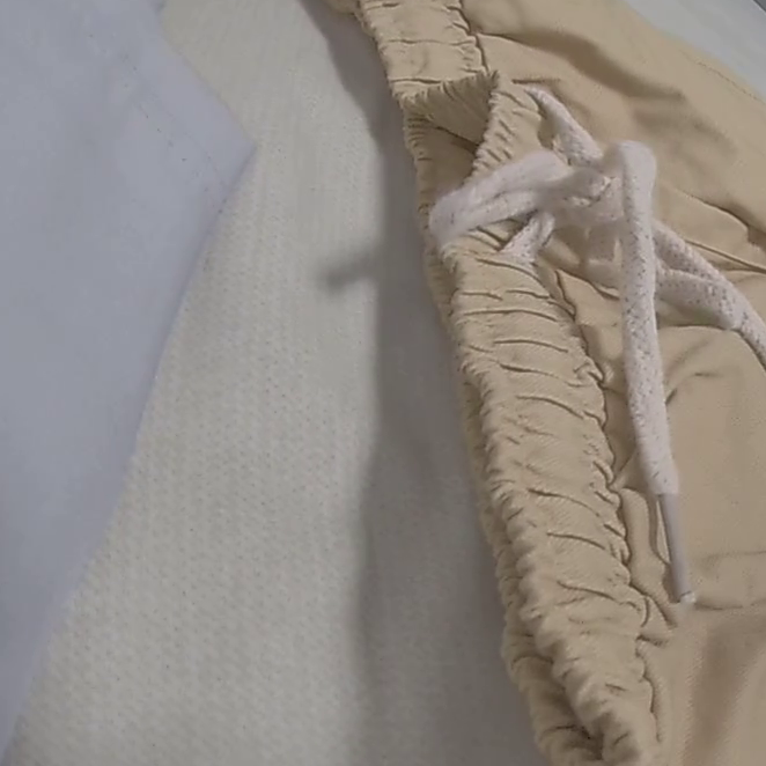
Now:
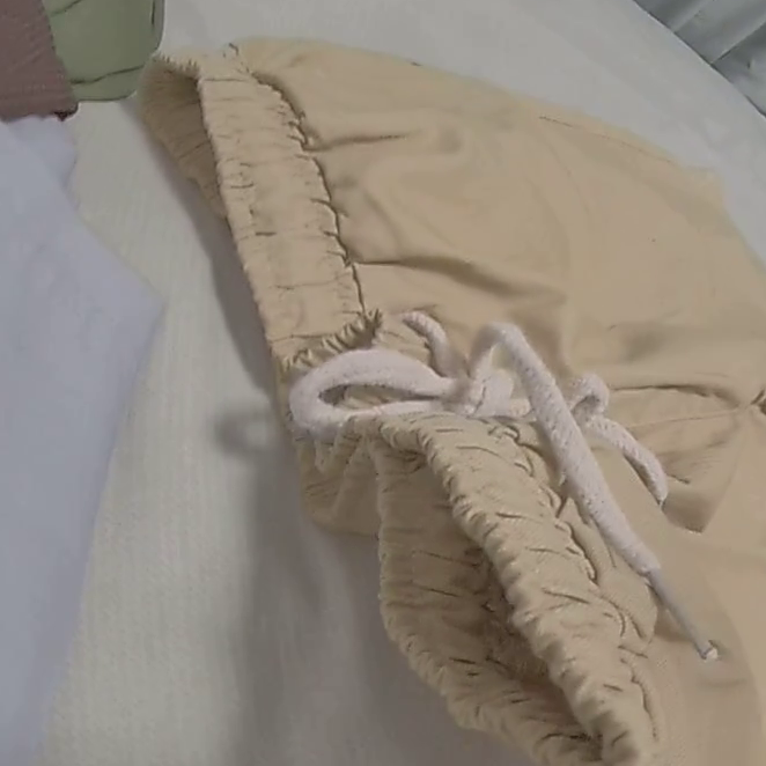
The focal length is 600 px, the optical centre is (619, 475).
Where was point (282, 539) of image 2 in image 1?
[383, 408]
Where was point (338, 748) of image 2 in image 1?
[445, 656]
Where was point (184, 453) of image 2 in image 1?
[270, 303]
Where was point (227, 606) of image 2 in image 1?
[315, 477]
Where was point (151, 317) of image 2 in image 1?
[241, 154]
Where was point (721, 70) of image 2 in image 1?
out of view
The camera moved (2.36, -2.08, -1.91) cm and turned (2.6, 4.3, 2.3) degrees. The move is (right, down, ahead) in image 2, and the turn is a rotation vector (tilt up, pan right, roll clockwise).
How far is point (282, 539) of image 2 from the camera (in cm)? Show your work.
In image 1: (383, 408)
Lens distortion: too large to triangulate
Depth by eye ~ 12.7 cm
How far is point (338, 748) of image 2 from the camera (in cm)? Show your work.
In image 1: (445, 656)
Lens distortion: too large to triangulate
Depth by eye ~ 11.1 cm
